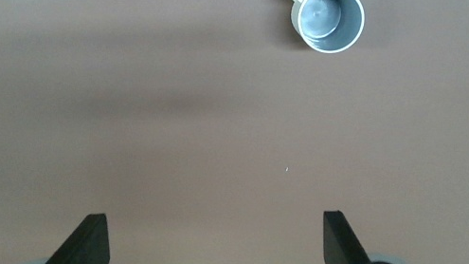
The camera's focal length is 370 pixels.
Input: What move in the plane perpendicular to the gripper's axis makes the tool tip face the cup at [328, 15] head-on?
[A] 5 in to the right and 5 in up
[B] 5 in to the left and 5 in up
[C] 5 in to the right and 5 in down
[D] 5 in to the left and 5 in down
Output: [A] 5 in to the right and 5 in up
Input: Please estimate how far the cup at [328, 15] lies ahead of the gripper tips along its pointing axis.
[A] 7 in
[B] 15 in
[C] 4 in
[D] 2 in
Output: [B] 15 in
